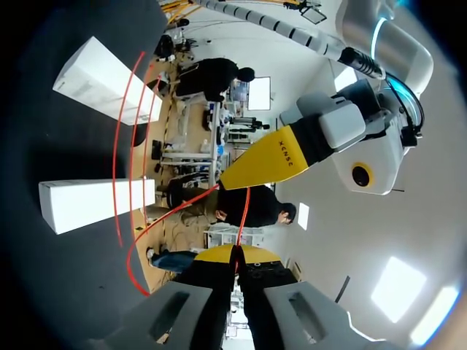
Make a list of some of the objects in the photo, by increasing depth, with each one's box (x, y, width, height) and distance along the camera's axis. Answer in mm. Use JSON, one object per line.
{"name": "ceiling light panel", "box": [334, 67, 24, 25], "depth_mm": 1483}
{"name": "white workbench", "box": [161, 103, 59, 84], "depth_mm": 1844}
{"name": "ceiling light panel", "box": [298, 203, 11, 27], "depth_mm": 3463}

